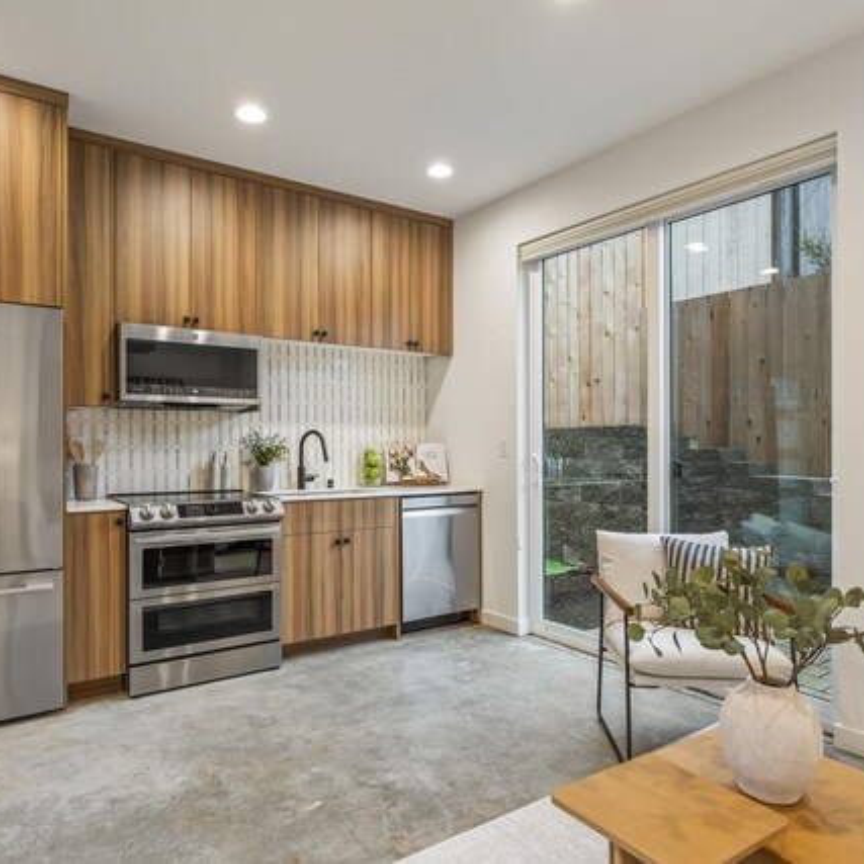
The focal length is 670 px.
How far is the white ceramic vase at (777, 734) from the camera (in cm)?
146.2
